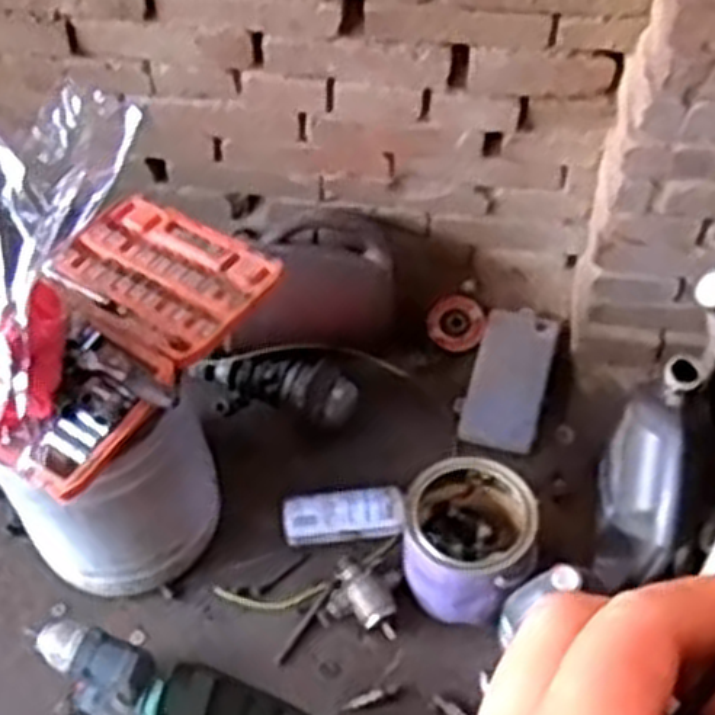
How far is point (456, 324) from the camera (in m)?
1.640
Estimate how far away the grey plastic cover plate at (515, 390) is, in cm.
157.6
